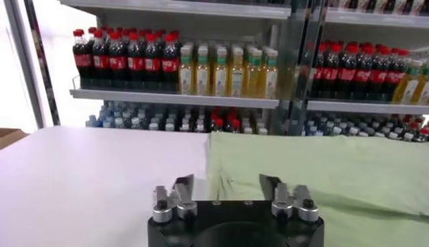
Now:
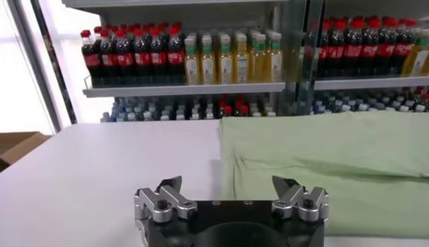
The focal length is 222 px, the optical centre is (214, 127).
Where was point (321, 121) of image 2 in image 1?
[314, 144]
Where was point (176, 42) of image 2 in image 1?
[172, 50]
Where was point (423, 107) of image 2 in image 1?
[412, 136]
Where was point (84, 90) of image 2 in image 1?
[71, 91]
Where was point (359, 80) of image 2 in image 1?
[351, 104]
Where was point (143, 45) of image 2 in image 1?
[138, 50]
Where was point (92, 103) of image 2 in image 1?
[78, 104]
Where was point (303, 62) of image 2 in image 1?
[298, 81]
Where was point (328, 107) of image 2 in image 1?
[319, 128]
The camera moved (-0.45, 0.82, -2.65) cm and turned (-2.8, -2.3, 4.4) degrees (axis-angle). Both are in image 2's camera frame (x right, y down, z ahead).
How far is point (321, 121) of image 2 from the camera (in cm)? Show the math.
In image 1: (314, 144)
Lens distortion: small
Corrected for the turn = (314, 144) rotated by (2.8, 2.3, -4.4) degrees = (325, 125)
Parallax in x = 325 - 321 = 4 px, too small to triangulate
Depth by eye ≈ 43.5 cm
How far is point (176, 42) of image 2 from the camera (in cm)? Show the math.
In image 1: (172, 50)
Lens distortion: small
Corrected for the turn = (172, 50) rotated by (2.8, 2.3, -4.4) degrees = (174, 41)
Parallax in x = 174 - 176 = -2 px, too small to triangulate
Depth by eye ≈ 90.4 cm
